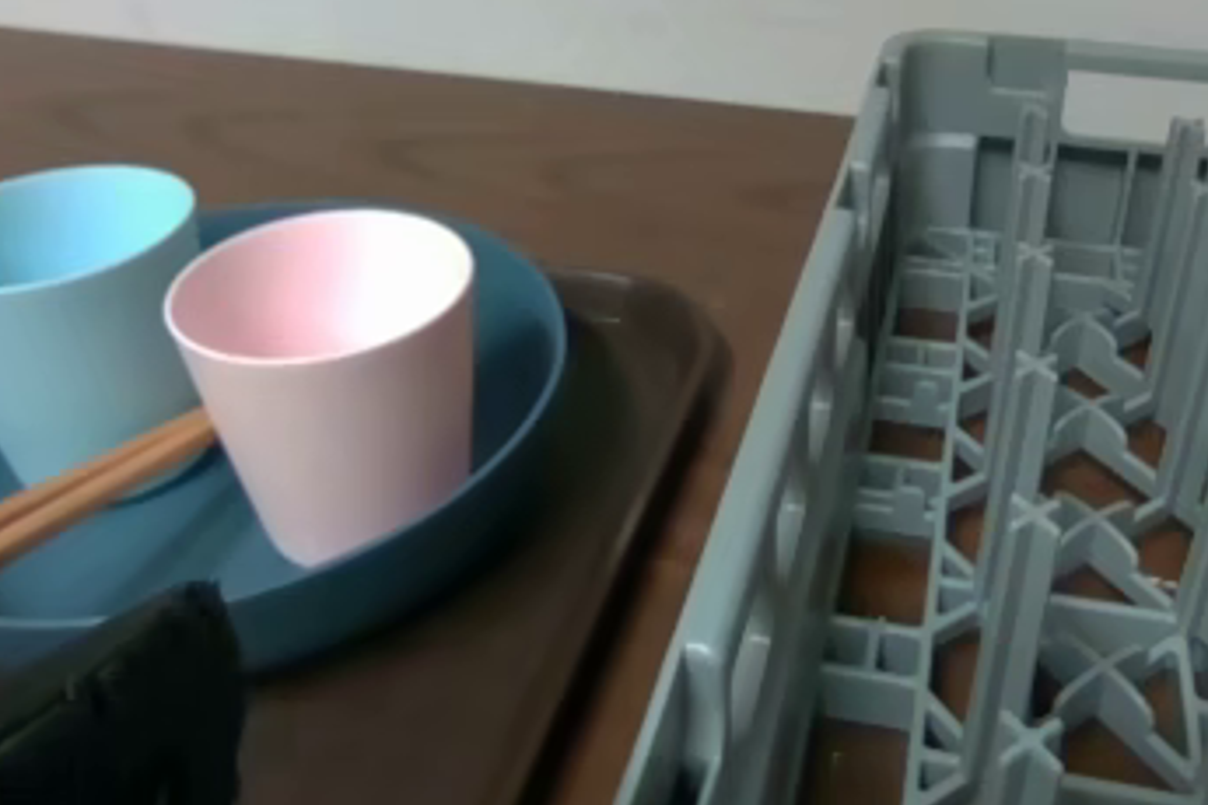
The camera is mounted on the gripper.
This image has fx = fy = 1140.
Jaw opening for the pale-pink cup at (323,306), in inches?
2.7in.
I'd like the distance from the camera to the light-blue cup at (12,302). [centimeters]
28.5cm.
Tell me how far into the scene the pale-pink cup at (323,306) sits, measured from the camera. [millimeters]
324mm.
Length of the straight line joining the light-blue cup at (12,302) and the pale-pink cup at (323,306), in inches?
3.0in.
